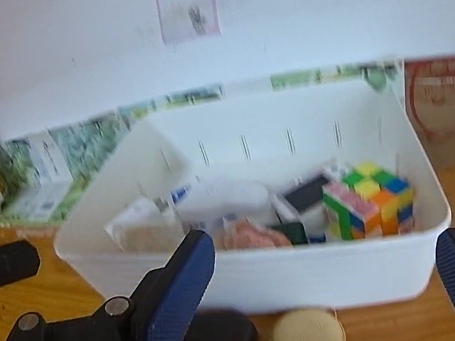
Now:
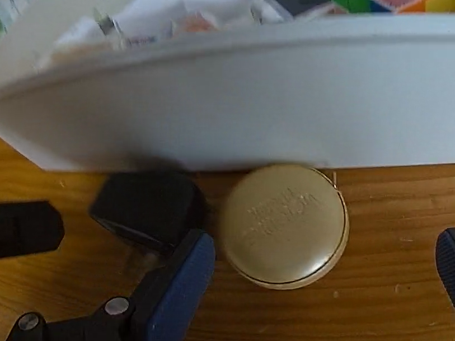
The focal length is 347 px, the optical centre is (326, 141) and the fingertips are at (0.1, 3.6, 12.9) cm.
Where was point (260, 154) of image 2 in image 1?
[289, 304]
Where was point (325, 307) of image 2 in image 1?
out of view
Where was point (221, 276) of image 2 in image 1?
out of view
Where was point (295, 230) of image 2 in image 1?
out of view
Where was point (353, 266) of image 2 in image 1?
out of view
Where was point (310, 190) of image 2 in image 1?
[322, 321]
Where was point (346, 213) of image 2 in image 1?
[344, 332]
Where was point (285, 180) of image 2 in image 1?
[307, 317]
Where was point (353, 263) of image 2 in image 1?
out of view
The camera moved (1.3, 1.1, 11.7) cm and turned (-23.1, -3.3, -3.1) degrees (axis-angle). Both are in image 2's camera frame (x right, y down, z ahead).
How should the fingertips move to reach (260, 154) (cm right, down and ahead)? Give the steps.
Match in image 1: (289, 304)
Lens distortion: noticeable, but triangulation still works here
Corrected for the turn = (289, 304) rotated by (23.1, 3.3, 3.1) degrees = (308, 152)
Shift in x = 308 - 260 = 48 px
Pixels from centre = 308 - 326 = -18 px
Depth = (focal length * move right - pixels from centre * move ahead) / shift = (347 * 1.3 - (-18) * 11.7) / 48 = (451.1 - (-210.6)) / 48 = 661.7 / 48 = 13.8 cm
Right of the camera = (x - centre x) * depth / focal length = (260 - 326) * 13.8 / 347 = -2.6 cm
Down from the camera = (y - centre y) * depth / focal length = (154 - 141) * 13.8 / 347 = 0.5 cm
From the fingertips = (right, down, depth) - fingertips = (-2.6, 0.5, 13.8) - (0.1, 3.6, 12.9) = (-2.7, -3.1, 0.9) cm
Between the fingers? no
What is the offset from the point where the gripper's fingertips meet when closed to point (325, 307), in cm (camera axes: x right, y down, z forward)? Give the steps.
Match in image 1: out of view, so can't triangulate
Depth: about 12.5 cm
Right of the camera: about -0.1 cm
Down from the camera: about 6.5 cm
From the fingertips = (right, down, depth) - fingertips = (-0.1, 6.5, 12.5) - (0.1, 3.6, 12.9) = (-0.2, 2.9, -0.4) cm
Between the fingers? no
